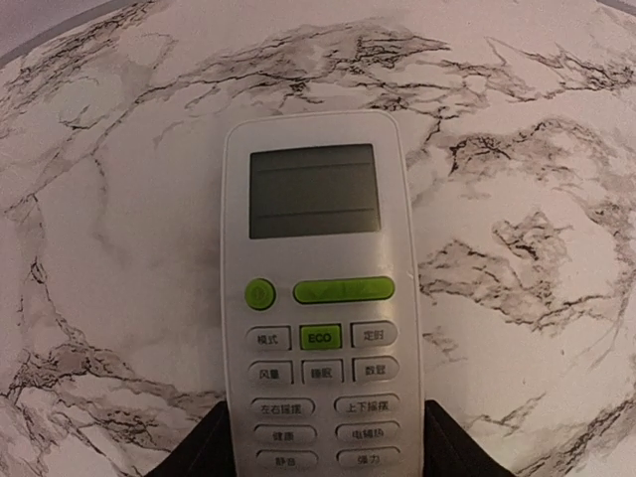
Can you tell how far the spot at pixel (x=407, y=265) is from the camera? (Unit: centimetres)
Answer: About 8.6 cm
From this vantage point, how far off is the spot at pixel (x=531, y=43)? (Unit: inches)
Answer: About 4.7 in
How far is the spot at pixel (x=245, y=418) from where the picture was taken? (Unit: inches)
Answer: About 3.2 in
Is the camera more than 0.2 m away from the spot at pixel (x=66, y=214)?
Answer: No
